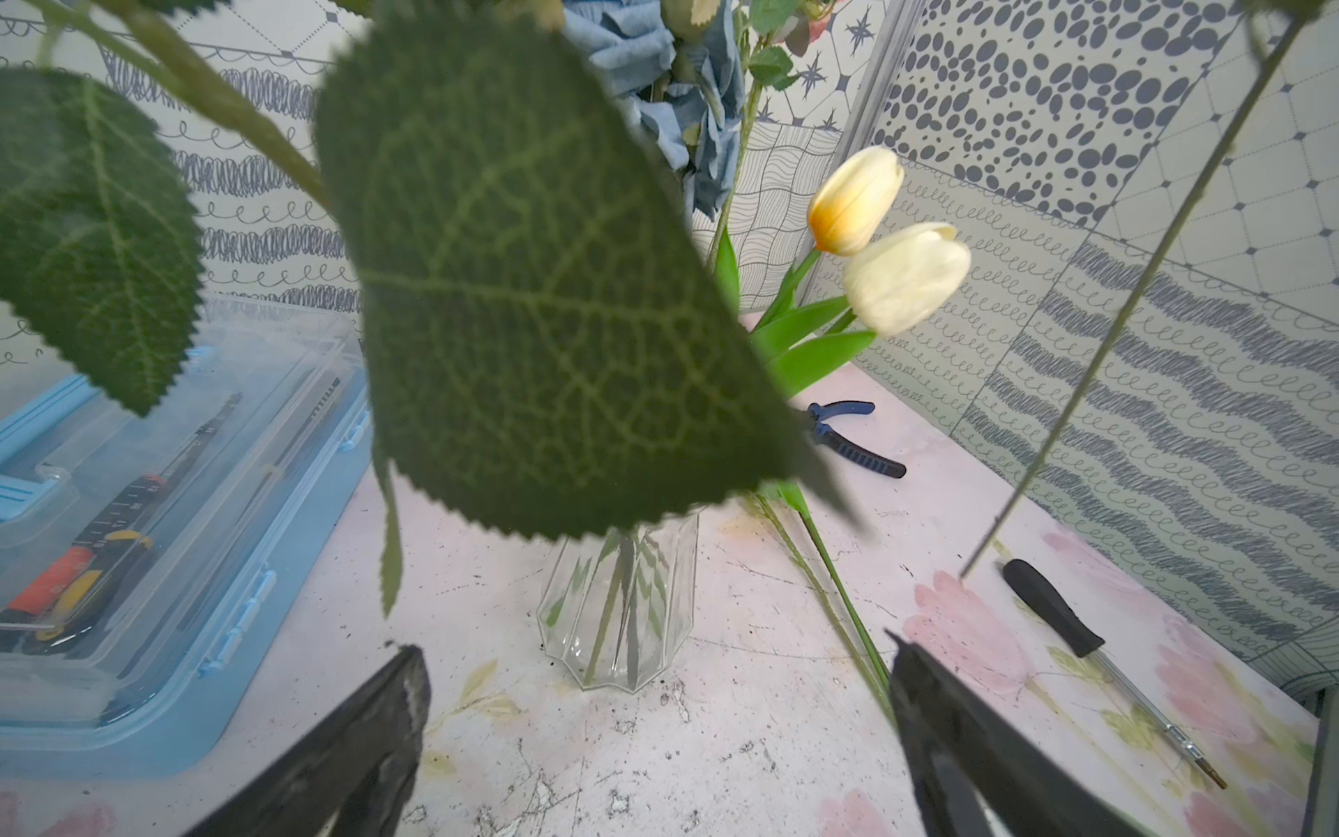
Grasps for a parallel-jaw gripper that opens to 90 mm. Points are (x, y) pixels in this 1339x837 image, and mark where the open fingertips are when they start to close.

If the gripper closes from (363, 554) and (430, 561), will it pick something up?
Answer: Yes

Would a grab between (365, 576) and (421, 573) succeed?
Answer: Yes

